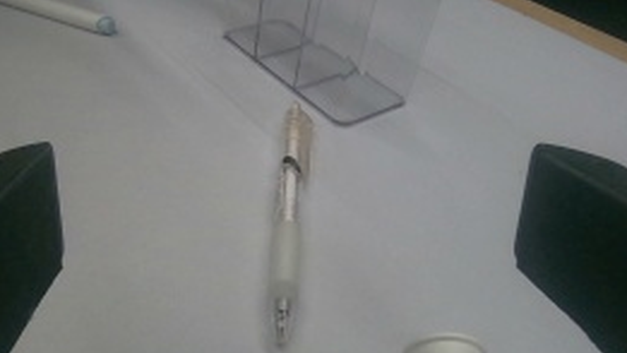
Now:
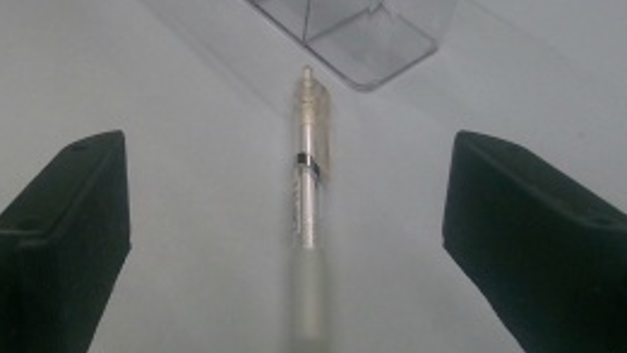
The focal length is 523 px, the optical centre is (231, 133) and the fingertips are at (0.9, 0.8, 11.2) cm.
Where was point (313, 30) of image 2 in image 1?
[302, 81]
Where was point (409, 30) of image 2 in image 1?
[381, 88]
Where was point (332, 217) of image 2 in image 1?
[309, 207]
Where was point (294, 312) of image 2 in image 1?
[273, 264]
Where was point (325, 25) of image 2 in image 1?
[312, 78]
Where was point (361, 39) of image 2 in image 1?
[341, 91]
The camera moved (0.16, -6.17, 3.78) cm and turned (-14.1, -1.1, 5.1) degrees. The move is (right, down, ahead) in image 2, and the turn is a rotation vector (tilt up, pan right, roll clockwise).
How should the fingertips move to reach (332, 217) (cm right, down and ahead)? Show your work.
In image 1: (309, 207)
Lens distortion: small
Without the rotation = (309, 207) rotated by (14.1, 1.1, -5.1) degrees = (320, 70)
Shift in y = 70 − 217 = -147 px
Pixels from centre = 70 − 133 = -63 px
Depth = (focal length × move down − pixels from centre × move ahead) / shift = (523 × (-6.17) − (-63) × 3.78) / (-147) = (-3226.91 − (-238.14)) / (-147) = -2988.77 / (-147) = 20.3 cm
Right of the camera = (x − centre x) × depth / focal length = (332 − 231) × 20.3 / 523 = 3.9 cm
Down from the camera = (y − centre y) × depth / focal length = (217 − 133) × 20.3 / 523 = 3.3 cm
From the fingertips = (right, down, depth) − fingertips = (3.9, 3.3, 20.3) − (0.9, 0.8, 11.2) = (3.0, 2.5, 9.1) cm
Would closing now pinch that exact spot? no
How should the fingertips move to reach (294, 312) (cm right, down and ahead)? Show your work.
In image 1: (273, 264)
Lens distortion: small
Without the rotation = (273, 264) rotated by (14.1, 1.1, -5.1) degrees = (287, 128)
Shift in y = 128 − 312 = -184 px
Pixels from centre = 128 − 133 = -5 px
Depth = (focal length × move down − pixels from centre × move ahead) / shift = (523 × (-6.17) − (-5) × 3.78) / (-184) = (-3226.91 − (-18.9)) / (-184) = -3208.01 / (-184) = 17.4 cm
Right of the camera = (x − centre x) × depth / focal length = (294 − 231) × 17.4 / 523 = 2.1 cm
Down from the camera = (y − centre y) × depth / focal length = (312 − 133) × 17.4 / 523 = 6.0 cm
From the fingertips = (right, down, depth) − fingertips = (2.1, 6.0, 17.4) − (0.9, 0.8, 11.2) = (1.2, 5.2, 6.2) cm
Would closing now pinch that exact spot? no
